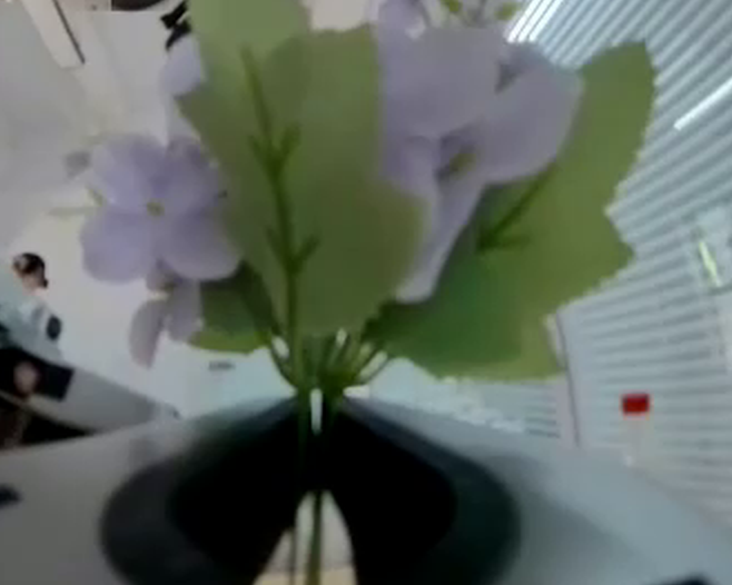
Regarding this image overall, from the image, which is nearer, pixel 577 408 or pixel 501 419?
pixel 577 408

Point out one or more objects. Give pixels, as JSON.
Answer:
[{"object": "stems", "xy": [308, 566]}, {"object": "blooms", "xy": [430, 107]}]

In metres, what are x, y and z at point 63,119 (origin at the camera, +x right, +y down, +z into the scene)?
(-3.052, -1.672, 2.243)

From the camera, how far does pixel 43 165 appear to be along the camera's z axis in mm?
2127

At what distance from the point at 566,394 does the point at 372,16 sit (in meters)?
1.426

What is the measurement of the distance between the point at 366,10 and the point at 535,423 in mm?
1575

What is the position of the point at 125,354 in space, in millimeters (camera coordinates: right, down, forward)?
(-1697, 511, 2047)

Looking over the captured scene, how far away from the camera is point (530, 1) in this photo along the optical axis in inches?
17.47

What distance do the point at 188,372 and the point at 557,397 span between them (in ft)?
7.498

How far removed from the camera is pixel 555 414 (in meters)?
0.549

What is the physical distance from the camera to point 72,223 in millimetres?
2109

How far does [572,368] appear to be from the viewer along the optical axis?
0.518m

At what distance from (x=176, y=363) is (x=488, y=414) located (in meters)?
2.145

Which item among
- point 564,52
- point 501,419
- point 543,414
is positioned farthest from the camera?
point 501,419

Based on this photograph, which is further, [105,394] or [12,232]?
[12,232]

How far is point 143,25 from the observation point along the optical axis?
1727mm

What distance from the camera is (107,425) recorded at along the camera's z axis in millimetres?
139

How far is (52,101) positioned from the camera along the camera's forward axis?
1996 mm
